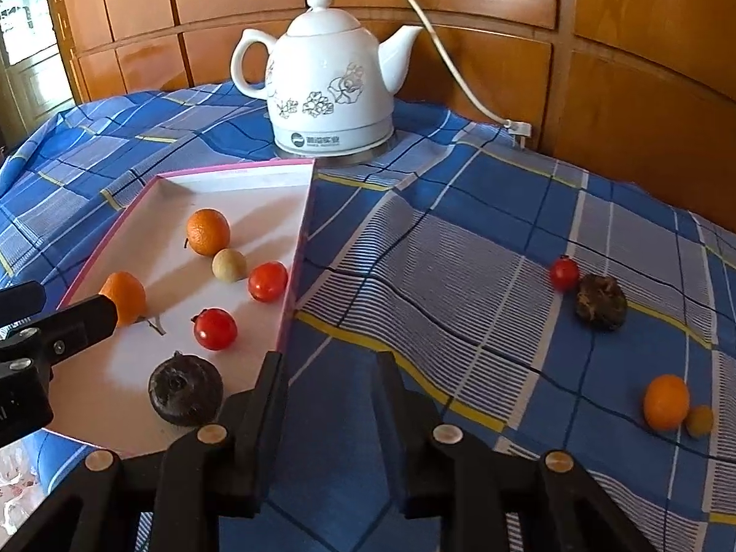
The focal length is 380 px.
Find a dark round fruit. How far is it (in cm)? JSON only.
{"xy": [184, 385], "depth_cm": 19.5}
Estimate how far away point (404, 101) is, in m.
0.530
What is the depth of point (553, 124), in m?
0.414
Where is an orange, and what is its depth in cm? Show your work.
Pixel: (208, 233)
Opposite edges: (208, 209), (208, 255)
Span in pixels = 255 - 209 = 46 px
Real span: about 3.9 cm
Distance from the camera = focal length * real span / span in pixels = 380 * 3.9 / 46 = 32.2 cm
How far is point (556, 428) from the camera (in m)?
0.179
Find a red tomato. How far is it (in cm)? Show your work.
Pixel: (266, 283)
Opposite edges: (268, 262), (268, 302)
Span in pixels = 302 - 262 = 40 px
Real span: about 2.8 cm
Distance from the camera = focal length * real span / span in pixels = 380 * 2.8 / 40 = 26.6 cm
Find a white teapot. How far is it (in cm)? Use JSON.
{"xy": [331, 83], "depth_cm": 35.6}
